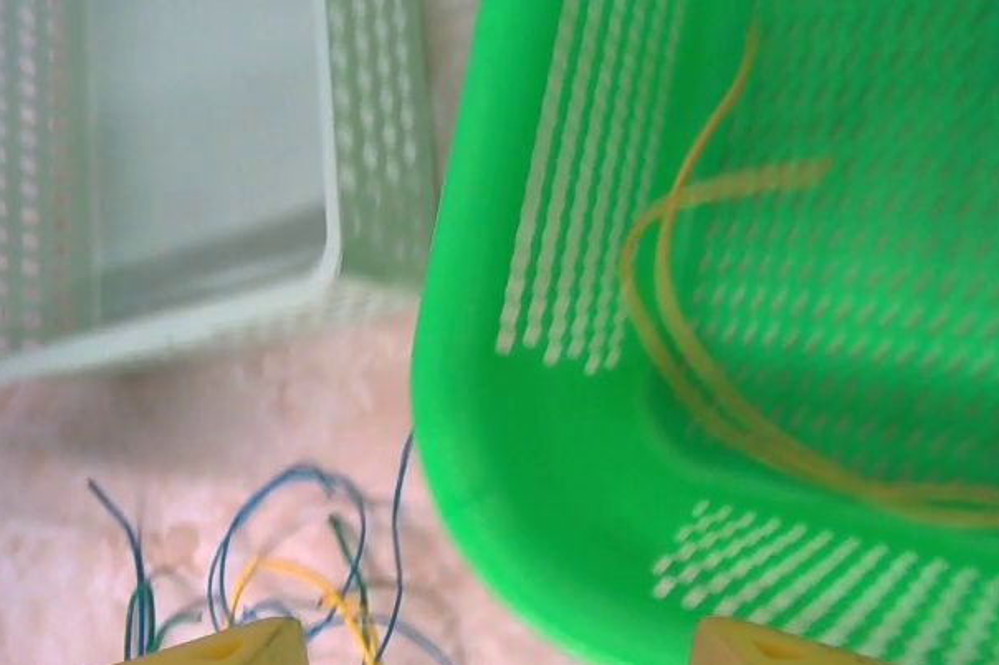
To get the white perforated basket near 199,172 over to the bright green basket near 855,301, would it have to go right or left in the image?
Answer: right
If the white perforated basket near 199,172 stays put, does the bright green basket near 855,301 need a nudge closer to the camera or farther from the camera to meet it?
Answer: farther
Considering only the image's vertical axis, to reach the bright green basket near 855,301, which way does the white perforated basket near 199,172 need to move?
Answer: down
